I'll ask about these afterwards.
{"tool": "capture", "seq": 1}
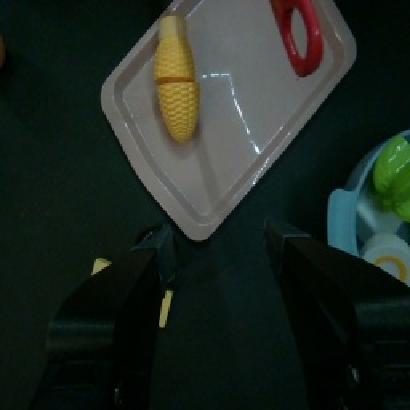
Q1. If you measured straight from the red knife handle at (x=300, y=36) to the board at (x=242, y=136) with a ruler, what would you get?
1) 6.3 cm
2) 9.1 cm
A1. 2

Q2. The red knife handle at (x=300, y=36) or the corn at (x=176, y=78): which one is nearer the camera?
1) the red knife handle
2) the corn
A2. 2

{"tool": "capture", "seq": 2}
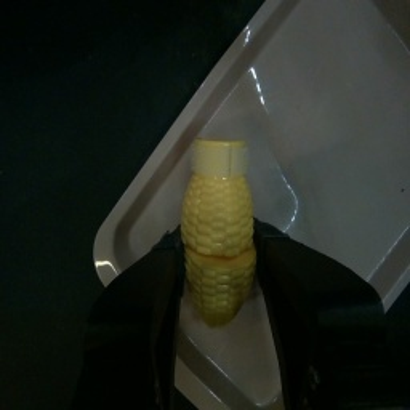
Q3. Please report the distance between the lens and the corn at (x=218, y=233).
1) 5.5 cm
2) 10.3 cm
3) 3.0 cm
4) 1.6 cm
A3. 2

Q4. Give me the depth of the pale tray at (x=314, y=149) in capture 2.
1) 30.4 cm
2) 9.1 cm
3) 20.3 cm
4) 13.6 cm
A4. 4

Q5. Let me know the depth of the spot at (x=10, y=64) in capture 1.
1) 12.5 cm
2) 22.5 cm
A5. 2

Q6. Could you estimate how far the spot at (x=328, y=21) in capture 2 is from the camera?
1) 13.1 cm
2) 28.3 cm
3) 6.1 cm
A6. 1

